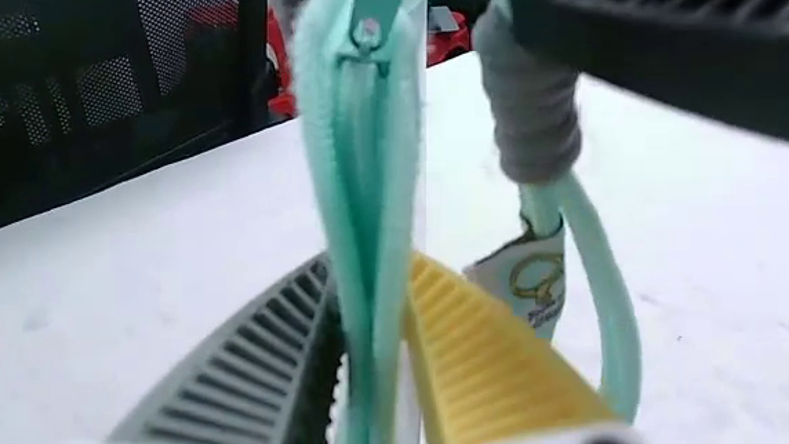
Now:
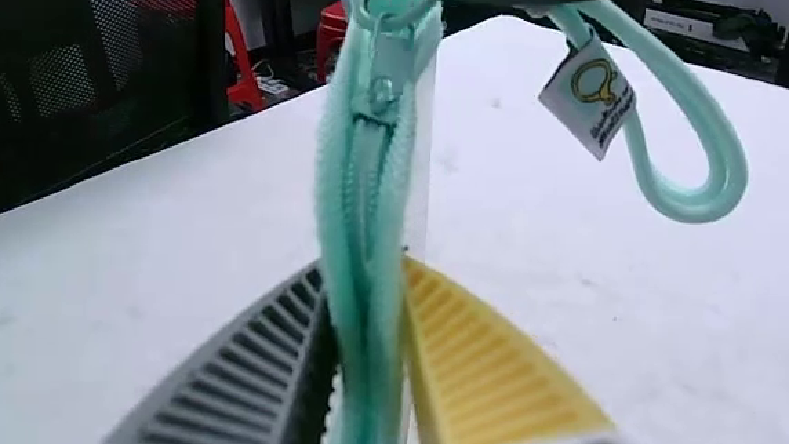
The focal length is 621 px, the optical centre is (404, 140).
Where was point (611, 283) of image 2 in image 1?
[671, 302]
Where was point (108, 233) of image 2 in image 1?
[144, 237]
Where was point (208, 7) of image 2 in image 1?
[250, 14]
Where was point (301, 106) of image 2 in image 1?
hidden
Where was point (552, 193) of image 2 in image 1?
[604, 205]
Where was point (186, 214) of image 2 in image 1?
[223, 219]
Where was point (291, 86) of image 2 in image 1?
hidden
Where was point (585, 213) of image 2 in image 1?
[640, 226]
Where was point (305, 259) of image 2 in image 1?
hidden
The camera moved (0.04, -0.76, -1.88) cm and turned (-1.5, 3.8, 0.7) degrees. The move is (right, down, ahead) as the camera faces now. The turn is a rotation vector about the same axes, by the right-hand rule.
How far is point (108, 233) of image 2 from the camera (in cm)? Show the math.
In image 1: (144, 237)
Lens distortion: small
With the camera's turn undone = (144, 237) rotated by (1.5, -3.8, -0.7) degrees = (96, 227)
Parallax in x = 96 - 108 = -12 px
Pixels from centre = 96 - 404 = -308 px
Depth = (focal length * move right - pixels from centre * move ahead) / parallax = (621 * 0.04 - (-308) * (-1.88)) / (-12) = (24.84 - 579.04) / (-12) = -554.2 / (-12) = 46.2 cm
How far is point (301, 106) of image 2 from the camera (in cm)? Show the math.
In image 1: hidden, so can't triangulate
Depth ≈ 61.3 cm
